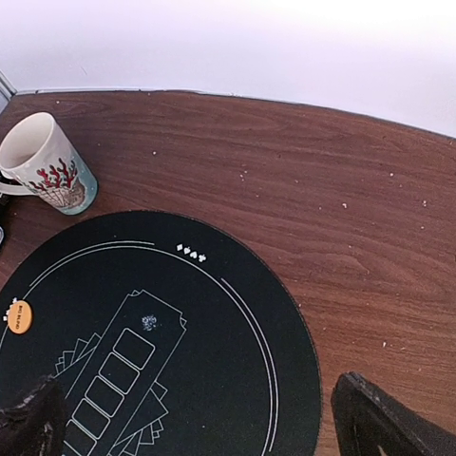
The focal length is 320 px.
> How far in the gripper's pointing direction does the orange disc marked BIG BLIND at (20, 313) lie beyond the fingertips? Use a full sentence.
Ignoring sideways offset, the orange disc marked BIG BLIND at (20, 313) is ahead of the fingertips along the tool axis by 26.1 cm.
> How big is the sideways gap from the hand to the orange disc marked BIG BLIND at (20, 313), and which way? Use a full sentence.
Centering the tool tip on the orange disc marked BIG BLIND at (20, 313) calls for a sideways translation of 25.2 cm to the left.
> How far sideways must you move the gripper to be aligned with the mug at (36, 156)? Use a full sentence.
With respect to the gripper tips, the lateral displacement of the mug at (36, 156) is 18.6 cm to the left.
> What distance is the mug at (36, 156) from the camera at? Use a full sentence.
The distance from the camera to the mug at (36, 156) is 34.2 cm.
> camera image wise should i go up or down to be aiming at the mug at (36, 156)
Use a full sentence.
For pointing at the mug at (36, 156), the required shift in the wrist image is up.
